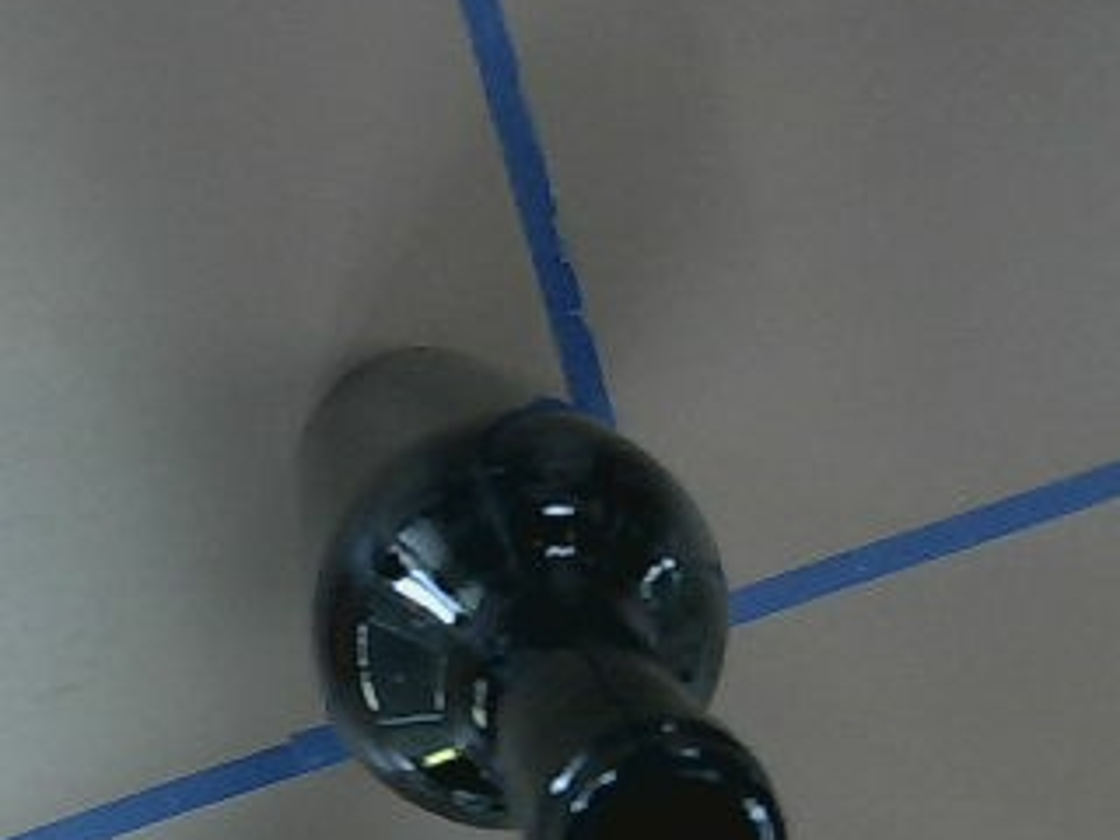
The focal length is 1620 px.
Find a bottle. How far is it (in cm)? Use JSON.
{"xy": [519, 600], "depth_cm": 25.0}
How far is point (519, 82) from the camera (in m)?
0.405
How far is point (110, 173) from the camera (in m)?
0.402
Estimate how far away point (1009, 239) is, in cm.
42.3
